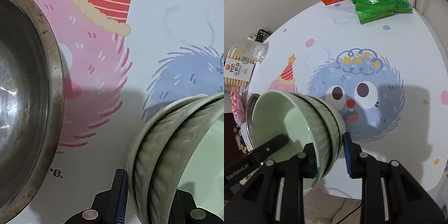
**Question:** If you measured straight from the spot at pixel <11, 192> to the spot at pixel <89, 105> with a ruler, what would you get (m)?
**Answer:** 0.098 m

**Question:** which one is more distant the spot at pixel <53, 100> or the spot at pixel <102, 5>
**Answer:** The spot at pixel <102, 5>

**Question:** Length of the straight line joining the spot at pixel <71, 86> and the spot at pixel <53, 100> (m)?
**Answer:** 0.057 m

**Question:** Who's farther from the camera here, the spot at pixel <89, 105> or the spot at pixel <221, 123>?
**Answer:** The spot at pixel <89, 105>

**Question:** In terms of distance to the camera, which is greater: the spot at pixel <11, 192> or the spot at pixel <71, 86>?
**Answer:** The spot at pixel <71, 86>

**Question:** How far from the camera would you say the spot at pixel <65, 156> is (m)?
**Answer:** 0.177 m

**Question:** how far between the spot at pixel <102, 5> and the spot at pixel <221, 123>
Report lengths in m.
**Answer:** 0.152 m

